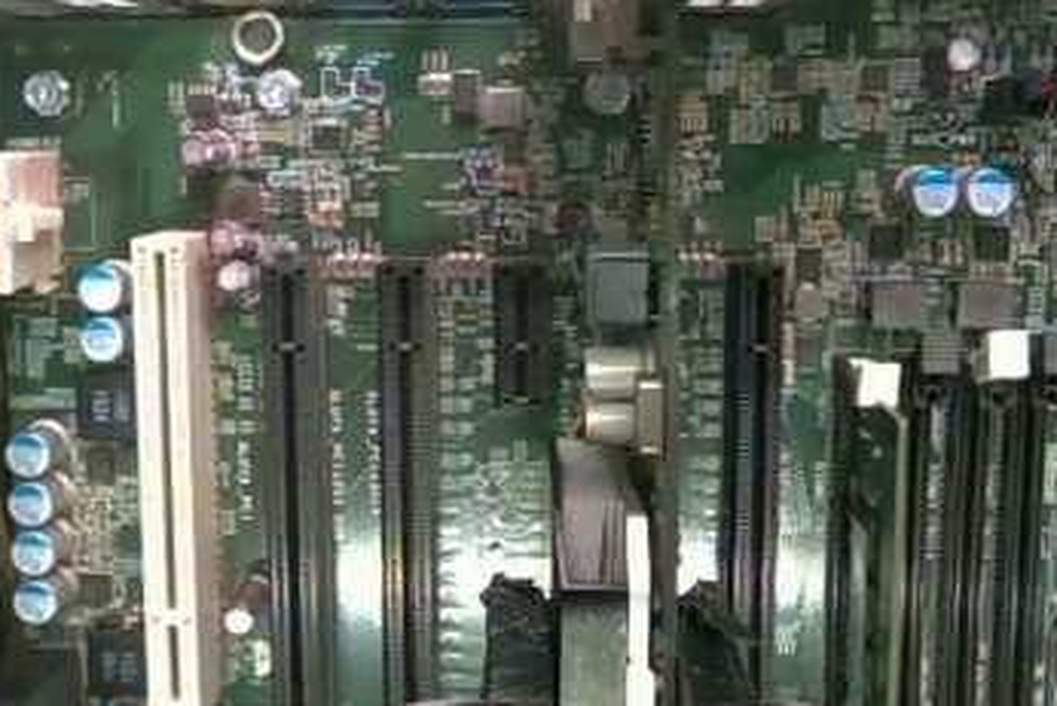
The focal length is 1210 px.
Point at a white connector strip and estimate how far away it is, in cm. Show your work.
Position in the image: (169, 258)
Edge pixels: (142, 480), (218, 478)
Span in the image = √((218 − 142)² + (480 − 478)²) = 76 px
Physical span ≈ 1.3 cm
Depth = focal length × physical span / span in the image = 1210 × 1.3 / 76 = 20.7 cm
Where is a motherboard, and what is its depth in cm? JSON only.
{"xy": [863, 356], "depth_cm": 21.5}
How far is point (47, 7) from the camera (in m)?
0.198
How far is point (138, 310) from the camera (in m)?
0.205
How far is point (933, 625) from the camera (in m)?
0.219
